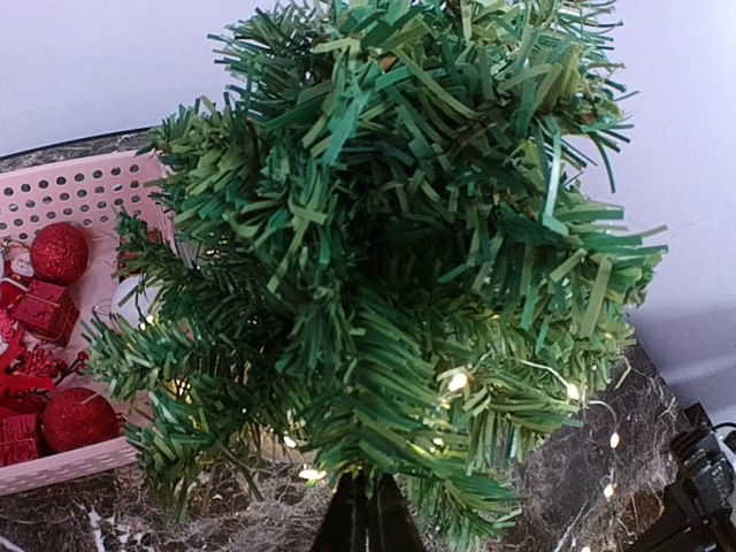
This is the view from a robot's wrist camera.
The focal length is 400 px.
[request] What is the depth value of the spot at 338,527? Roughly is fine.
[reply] around 7 centimeters
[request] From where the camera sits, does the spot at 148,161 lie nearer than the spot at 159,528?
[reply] no
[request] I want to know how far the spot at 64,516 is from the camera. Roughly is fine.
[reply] around 17 centimeters
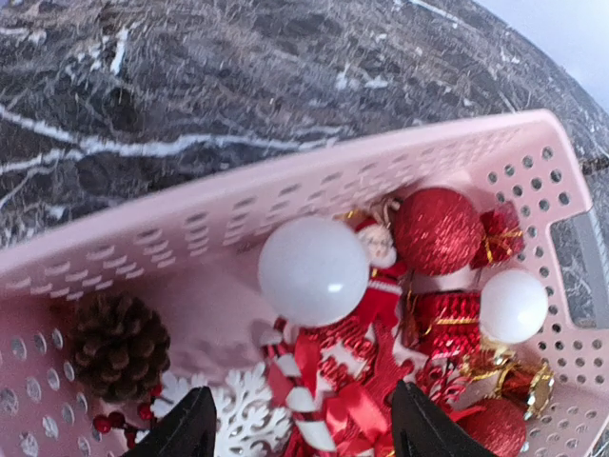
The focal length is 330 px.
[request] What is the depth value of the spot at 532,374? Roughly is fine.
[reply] around 17 centimeters
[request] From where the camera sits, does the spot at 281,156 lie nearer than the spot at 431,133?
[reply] no
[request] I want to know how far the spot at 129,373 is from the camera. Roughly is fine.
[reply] around 10 centimeters
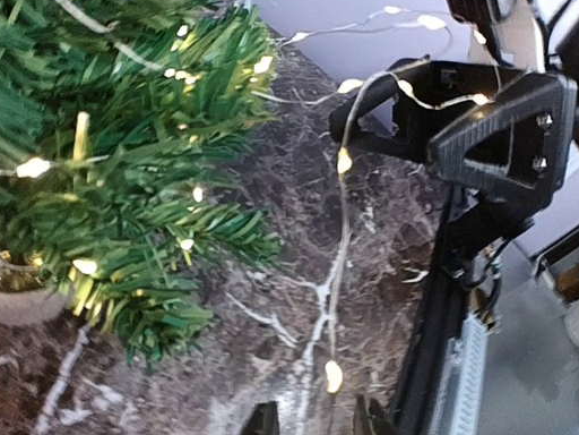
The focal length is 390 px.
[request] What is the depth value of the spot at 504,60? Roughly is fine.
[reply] around 19 centimeters
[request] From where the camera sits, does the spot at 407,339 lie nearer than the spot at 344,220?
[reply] yes
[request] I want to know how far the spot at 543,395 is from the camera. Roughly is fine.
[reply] around 47 centimeters
